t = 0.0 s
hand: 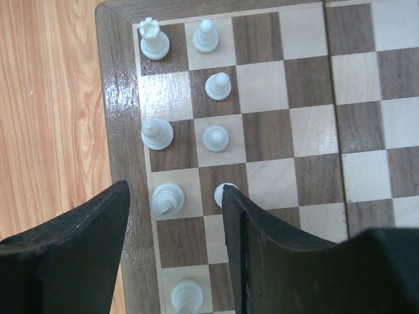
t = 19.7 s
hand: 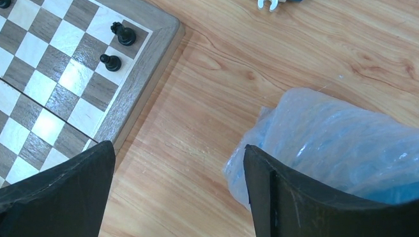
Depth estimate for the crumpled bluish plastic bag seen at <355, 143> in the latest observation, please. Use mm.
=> 224 mm.
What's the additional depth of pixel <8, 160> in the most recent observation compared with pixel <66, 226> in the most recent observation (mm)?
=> 182 mm.
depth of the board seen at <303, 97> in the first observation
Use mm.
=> 180 mm.
